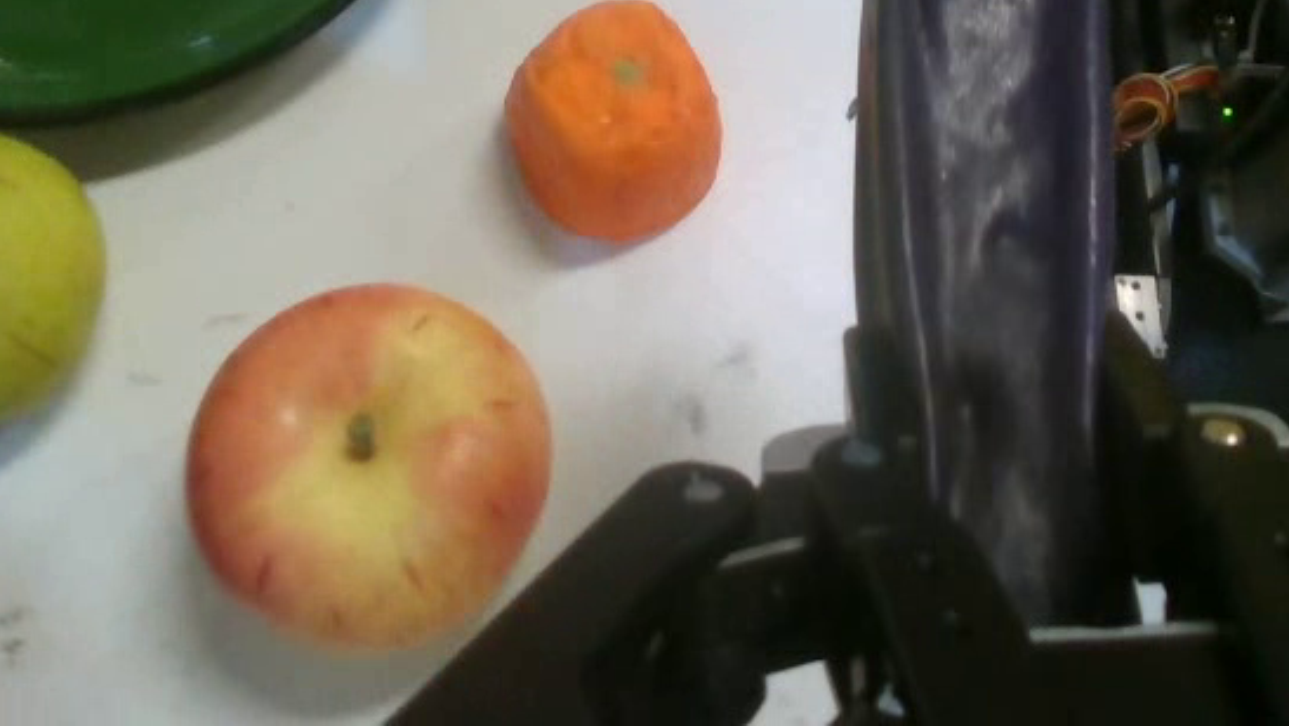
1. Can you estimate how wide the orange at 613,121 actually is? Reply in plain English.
In reality, the orange at 613,121 is 5.9 cm wide.
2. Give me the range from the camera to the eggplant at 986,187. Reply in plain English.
Along the camera's viewing axis, the eggplant at 986,187 is 17.0 cm out.
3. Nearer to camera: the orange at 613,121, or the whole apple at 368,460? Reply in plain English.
Out of the orange at 613,121 and the whole apple at 368,460, closest to the camera is the whole apple.
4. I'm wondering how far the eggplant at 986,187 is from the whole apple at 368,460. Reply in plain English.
The whole apple at 368,460 and the eggplant at 986,187 sit about 19.1 cm from each other.
